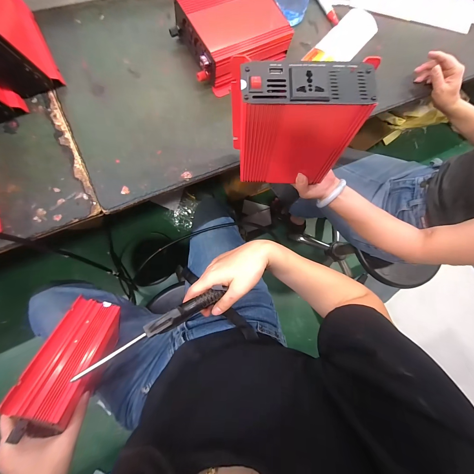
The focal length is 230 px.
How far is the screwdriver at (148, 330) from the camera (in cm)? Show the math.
Edge pixels: (71, 378), (224, 293)
Physical size parallel to the image plane ≈ 21.7 cm
Apparent size = √((224 − 71)² + (378 − 293)²) = 175 px
Depth = focal length × physical size ÷ apparent size = 230 × 21.7 ÷ 175 = 28.5 cm
